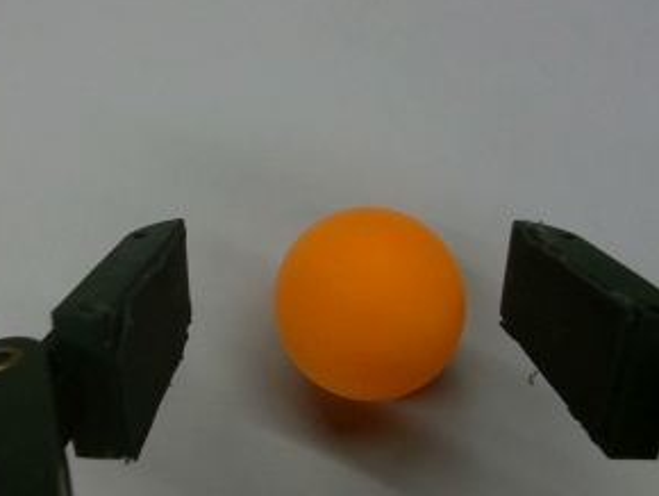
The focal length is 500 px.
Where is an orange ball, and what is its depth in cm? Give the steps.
Location: (371, 301)
Edges: (369, 208), (369, 401)
Size in the image = 401 - 208 = 193 px
Real size ≈ 3.9 cm
Distance from the camera = focal length × real size / size in the image = 500 × 3.9 / 193 = 10.1 cm
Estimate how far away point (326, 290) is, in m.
0.096
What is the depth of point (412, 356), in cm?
9.3
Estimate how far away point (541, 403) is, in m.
0.119
